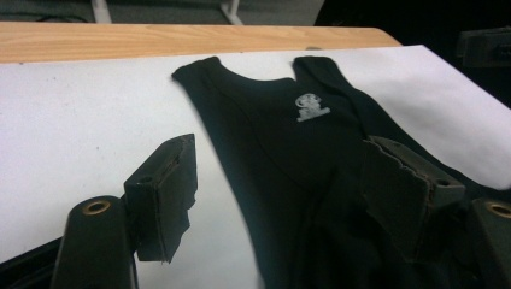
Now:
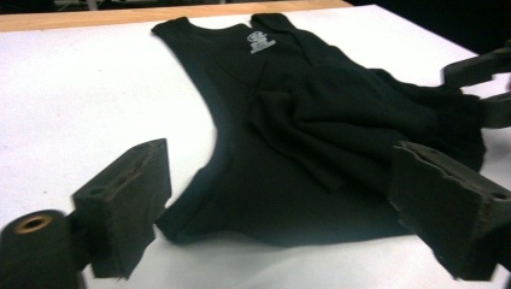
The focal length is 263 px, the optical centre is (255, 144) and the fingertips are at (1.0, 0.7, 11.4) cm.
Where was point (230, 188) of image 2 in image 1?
out of view
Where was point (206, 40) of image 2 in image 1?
[242, 97]
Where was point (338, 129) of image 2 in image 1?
out of view
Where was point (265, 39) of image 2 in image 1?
[318, 105]
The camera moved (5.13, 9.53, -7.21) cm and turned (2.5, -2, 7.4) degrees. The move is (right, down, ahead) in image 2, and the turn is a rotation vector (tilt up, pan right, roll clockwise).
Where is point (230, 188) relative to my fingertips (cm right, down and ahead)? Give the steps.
In image 1: out of view, so can't triangulate
Estimated depth: about 17.8 cm
Right of the camera = (x - centre x) * depth / focal length = (230 - 255) * 17.8 / 263 = -1.7 cm
Down from the camera = (y - centre y) * depth / focal length = (188 - 144) * 17.8 / 263 = 3.0 cm
Offset = (right, down, depth) - fingertips = (-1.7, 3.0, 17.8) - (1.0, 0.7, 11.4) = (-2.7, 2.3, 6.4) cm
If I closed now, would that point be between the fingertips? no
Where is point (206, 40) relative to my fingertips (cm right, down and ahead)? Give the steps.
In image 1: (242, 97)
Lens distortion: small
Corrected for the turn = (242, 97) rotated by (-2.5, 2, -7.4) degrees = (246, 110)
Disparity in y = 110 - 40 = 70 px
Pixels from centre = 110 - 144 = -34 px
Depth = (focal length * move down - pixels from centre * move ahead) / disparity = (263 * 9.53 - (-34) * (-7.21)) / 70 = (2506.39 - 245.14) / 70 = 2261.25 / 70 = 32.3 cm
Right of the camera: about -6.1 cm
Down from the camera: about -12.9 cm
Offset = (right, down, depth) - fingertips = (-6.1, -12.9, 32.3) - (1.0, 0.7, 11.4) = (-7.1, -13.6, 20.9) cm
If I closed now, would that point be between the fingertips? no
